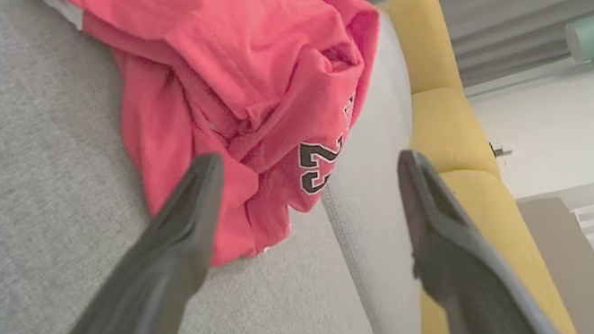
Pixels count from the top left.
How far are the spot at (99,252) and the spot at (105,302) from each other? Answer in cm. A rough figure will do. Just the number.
13

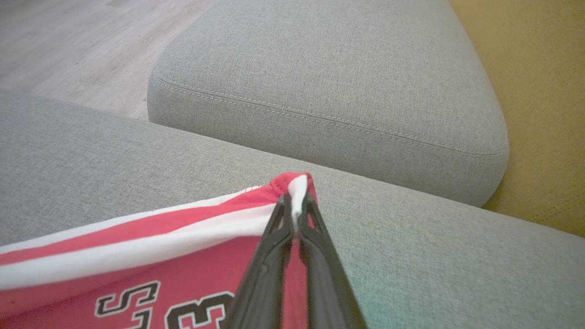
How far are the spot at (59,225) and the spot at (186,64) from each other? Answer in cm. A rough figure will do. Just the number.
26

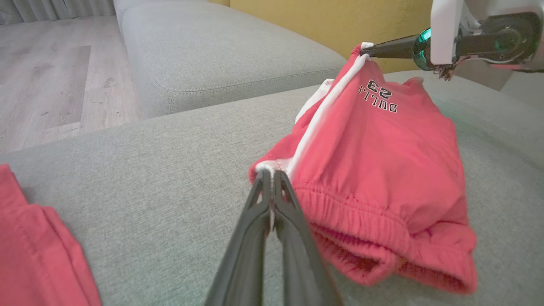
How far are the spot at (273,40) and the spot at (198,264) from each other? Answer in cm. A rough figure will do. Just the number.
61

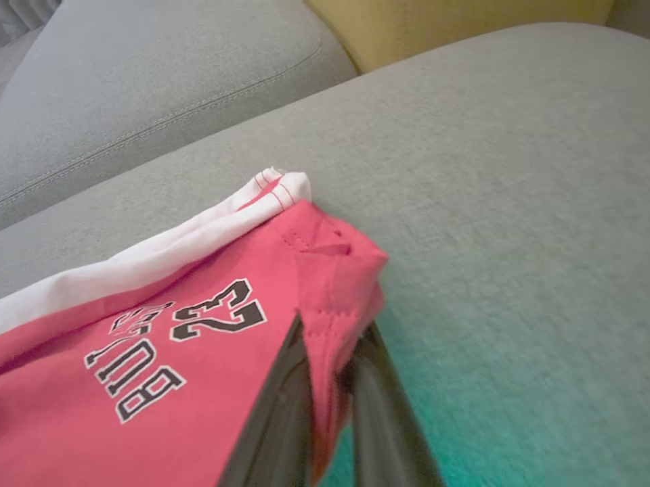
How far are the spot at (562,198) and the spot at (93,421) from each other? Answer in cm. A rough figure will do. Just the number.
20

